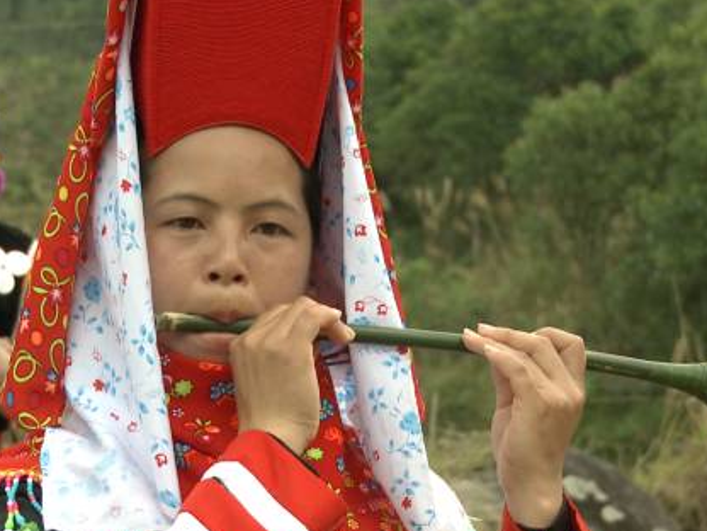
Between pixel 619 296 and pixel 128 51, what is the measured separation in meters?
8.88

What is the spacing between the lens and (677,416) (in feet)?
22.7

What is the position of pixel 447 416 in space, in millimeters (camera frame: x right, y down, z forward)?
(517, 825, 9372)

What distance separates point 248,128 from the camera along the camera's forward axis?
2154 millimetres

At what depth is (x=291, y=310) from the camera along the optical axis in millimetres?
2054

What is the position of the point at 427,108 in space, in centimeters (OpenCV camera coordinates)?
(69, -147, 1596)

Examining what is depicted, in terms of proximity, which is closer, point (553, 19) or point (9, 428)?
point (9, 428)

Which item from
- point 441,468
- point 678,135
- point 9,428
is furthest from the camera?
point 678,135

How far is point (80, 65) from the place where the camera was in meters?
20.1

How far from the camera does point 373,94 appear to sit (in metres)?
17.9

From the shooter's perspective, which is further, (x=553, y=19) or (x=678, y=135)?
(x=553, y=19)

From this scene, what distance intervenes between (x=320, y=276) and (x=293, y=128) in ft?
0.79

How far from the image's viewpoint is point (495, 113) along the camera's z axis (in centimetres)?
1540

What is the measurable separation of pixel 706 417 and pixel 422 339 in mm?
4681

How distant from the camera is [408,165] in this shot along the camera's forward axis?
52.8 feet

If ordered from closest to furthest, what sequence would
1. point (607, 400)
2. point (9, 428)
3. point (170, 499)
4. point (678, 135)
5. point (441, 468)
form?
1. point (170, 499)
2. point (9, 428)
3. point (441, 468)
4. point (607, 400)
5. point (678, 135)

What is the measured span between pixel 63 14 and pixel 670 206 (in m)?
13.3

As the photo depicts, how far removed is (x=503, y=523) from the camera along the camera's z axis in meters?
2.17

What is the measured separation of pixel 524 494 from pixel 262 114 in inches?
22.8

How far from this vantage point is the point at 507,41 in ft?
49.4

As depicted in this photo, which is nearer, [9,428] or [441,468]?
[9,428]

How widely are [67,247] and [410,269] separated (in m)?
11.7

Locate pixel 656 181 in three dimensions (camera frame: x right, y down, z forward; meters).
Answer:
(2.08, -0.58, 11.69)
